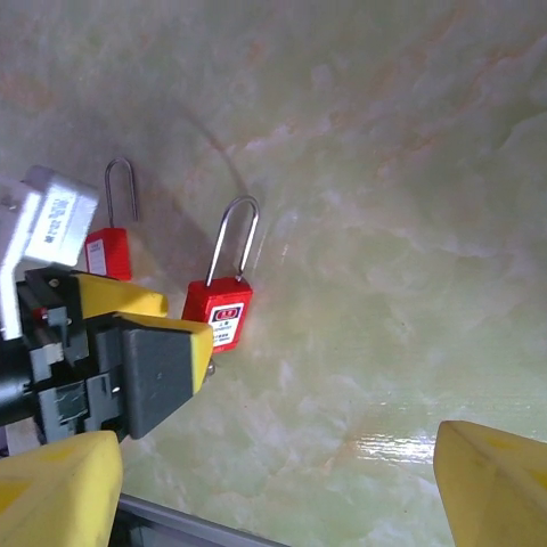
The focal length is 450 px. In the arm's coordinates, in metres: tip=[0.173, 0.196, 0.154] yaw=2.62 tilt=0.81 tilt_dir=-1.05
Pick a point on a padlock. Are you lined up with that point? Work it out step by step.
Padlock: pixel (218, 302)
Spot straight below the gripper: (488, 336)
Gap right in the image ≈ -0.142 m
Gap up in the image ≈ 0.011 m
Image right, in the arm's axes = (cos(yaw), sin(yaw)) = (cos(2.62), sin(2.62)) = (-0.867, 0.498)
Image up, in the arm's axes = (-sin(yaw), cos(yaw)) = (-0.498, -0.867)
Move = gap right * image right + gap up * image up = -0.142 * (-0.867, 0.498) + 0.011 * (-0.498, -0.867) = (0.118, -0.080) m
Target = tip + move = (0.173, 0.196) + (0.118, -0.080) = (0.291, 0.116) m
Length of the move = sqrt(0.118^2 + (-0.080)^2) = 0.143 m
Lined up (within 0.02 m)? 0.143 >= 0.02, so no
